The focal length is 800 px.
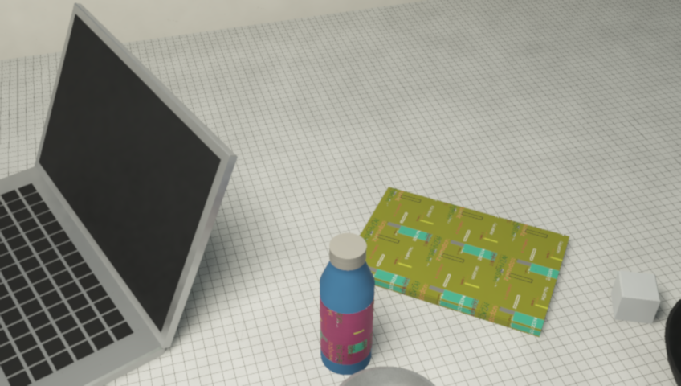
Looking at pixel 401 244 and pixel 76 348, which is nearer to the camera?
pixel 76 348

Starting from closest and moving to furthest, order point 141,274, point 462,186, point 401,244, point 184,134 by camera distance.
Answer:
point 184,134 < point 141,274 < point 401,244 < point 462,186

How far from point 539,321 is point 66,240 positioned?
0.480 metres

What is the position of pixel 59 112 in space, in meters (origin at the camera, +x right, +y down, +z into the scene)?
(-0.306, -0.088, 0.873)

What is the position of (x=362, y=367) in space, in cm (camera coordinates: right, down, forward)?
(2.0, 15.6, 71.7)

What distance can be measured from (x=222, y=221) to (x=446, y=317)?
26.5 centimetres

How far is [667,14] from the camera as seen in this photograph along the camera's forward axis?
1233 millimetres

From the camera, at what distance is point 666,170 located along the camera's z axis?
37.09 inches

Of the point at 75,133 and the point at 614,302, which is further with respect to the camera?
the point at 75,133

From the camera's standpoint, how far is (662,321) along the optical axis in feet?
2.513

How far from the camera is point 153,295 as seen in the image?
2.405 feet

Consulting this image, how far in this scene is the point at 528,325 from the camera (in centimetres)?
74.9

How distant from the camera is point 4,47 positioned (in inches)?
43.69

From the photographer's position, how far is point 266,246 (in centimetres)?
84.0

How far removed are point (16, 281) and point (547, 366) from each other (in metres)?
0.510

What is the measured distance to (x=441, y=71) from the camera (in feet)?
3.625

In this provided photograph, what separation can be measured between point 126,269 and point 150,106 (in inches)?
6.27

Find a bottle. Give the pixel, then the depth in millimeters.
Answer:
(346,306), 657 millimeters
